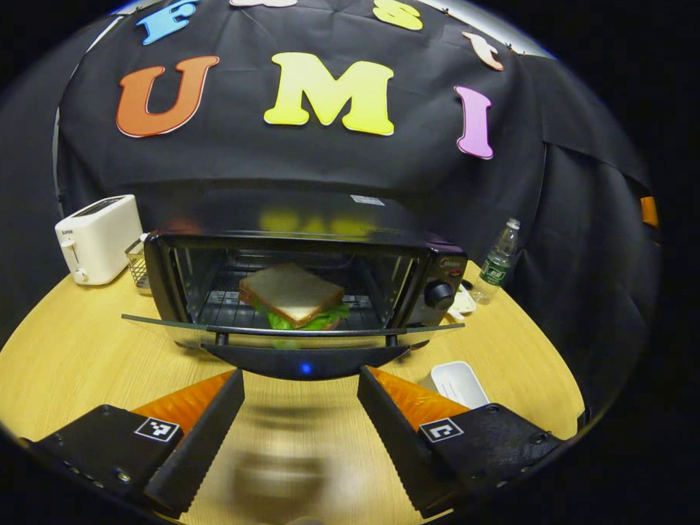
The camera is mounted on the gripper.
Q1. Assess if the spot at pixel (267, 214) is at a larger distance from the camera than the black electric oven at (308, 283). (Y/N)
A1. N

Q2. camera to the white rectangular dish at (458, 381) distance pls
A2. 256 mm

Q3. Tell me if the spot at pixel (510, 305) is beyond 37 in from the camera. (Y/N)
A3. N

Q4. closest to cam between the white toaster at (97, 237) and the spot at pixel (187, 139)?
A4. the white toaster at (97, 237)

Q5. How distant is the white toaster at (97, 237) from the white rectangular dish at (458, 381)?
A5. 609 mm

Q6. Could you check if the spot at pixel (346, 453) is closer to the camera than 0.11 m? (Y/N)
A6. N

